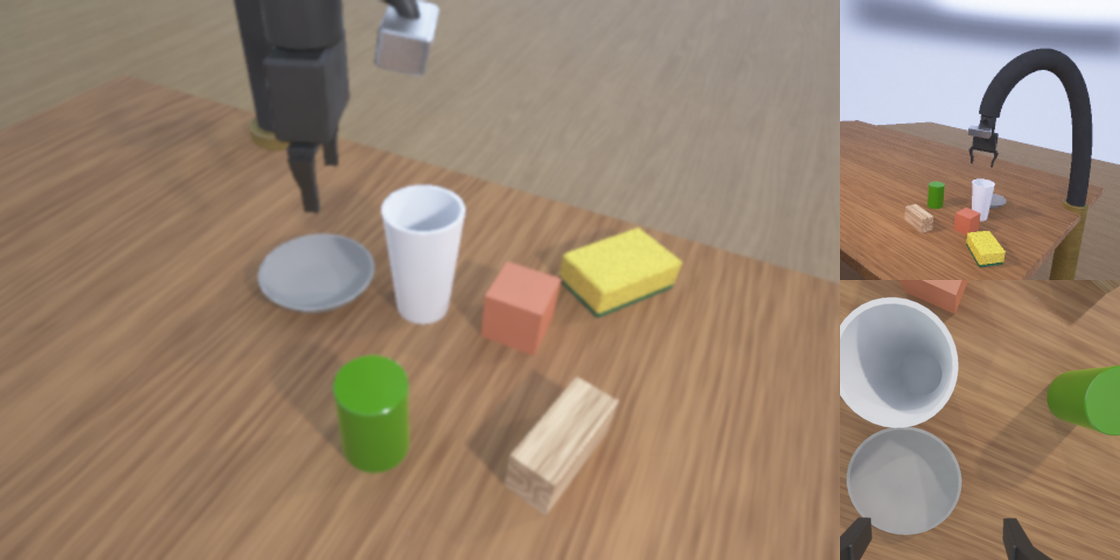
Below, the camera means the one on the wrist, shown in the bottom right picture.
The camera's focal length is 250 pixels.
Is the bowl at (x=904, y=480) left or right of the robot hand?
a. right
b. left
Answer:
b
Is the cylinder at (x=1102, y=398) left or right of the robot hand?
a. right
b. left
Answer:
a
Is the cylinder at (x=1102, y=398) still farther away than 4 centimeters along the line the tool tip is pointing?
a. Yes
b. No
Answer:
a
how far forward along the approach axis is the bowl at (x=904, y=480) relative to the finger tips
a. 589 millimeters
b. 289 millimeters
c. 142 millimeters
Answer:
c
